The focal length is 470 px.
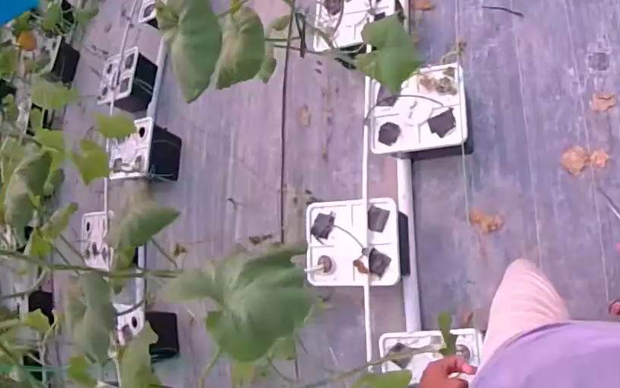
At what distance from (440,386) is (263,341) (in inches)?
13.47

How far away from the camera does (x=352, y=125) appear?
1737mm

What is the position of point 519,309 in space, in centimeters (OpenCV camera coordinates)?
(33.6, 20.0, 70.9)

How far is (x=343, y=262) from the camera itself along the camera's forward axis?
1.429 m

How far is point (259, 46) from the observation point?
855mm

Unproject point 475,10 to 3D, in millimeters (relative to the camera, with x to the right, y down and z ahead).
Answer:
(588, -689, 1577)

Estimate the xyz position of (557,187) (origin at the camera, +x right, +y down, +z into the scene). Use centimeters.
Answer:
(76.5, -1.3, 131.5)

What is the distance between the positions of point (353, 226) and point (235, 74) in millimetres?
671

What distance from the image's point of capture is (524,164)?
4.553ft

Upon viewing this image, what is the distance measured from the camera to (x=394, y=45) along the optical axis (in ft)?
3.290

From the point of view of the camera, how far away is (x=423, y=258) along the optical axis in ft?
4.968

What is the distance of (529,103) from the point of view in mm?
1413

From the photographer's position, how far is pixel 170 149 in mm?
2268

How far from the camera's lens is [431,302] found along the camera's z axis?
4.813 ft
